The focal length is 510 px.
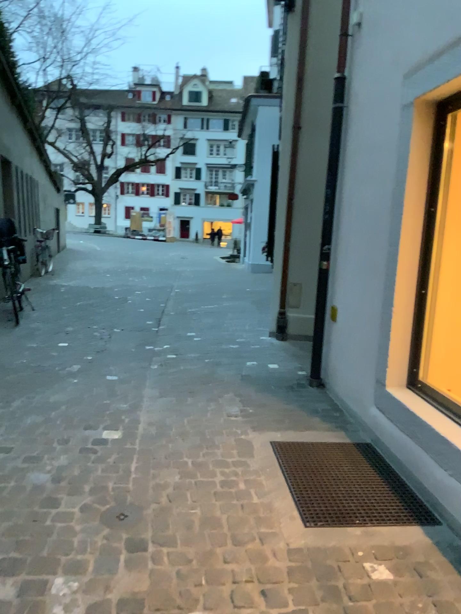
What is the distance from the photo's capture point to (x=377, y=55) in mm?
3426

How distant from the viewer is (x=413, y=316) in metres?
3.05

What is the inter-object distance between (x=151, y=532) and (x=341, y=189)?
3.07 m

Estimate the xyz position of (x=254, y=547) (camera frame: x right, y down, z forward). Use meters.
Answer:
(0.10, 1.02, 2.09)

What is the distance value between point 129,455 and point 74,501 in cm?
53

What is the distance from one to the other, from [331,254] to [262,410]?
1.51 meters

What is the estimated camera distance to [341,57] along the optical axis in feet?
13.9

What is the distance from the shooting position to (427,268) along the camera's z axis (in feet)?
9.68

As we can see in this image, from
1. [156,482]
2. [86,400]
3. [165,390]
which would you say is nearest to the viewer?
[156,482]

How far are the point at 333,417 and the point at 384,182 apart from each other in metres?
1.67

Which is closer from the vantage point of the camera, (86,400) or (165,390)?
(86,400)

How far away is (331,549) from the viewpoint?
210 cm

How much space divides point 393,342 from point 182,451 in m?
1.44

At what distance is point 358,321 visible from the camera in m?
3.59

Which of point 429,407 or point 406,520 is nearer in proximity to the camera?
point 406,520

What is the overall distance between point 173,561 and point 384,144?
2693mm

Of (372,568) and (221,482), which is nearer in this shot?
(372,568)

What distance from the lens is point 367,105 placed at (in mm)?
3697

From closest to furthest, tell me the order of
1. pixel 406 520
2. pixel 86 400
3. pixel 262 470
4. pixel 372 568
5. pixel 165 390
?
1. pixel 372 568
2. pixel 406 520
3. pixel 262 470
4. pixel 86 400
5. pixel 165 390

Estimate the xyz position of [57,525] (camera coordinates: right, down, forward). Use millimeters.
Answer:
(-723, 947, 2127)

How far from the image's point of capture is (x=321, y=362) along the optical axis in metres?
4.37

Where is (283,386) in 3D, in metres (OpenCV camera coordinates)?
(0.45, 0.73, 4.28)

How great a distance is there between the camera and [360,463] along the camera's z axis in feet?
9.61
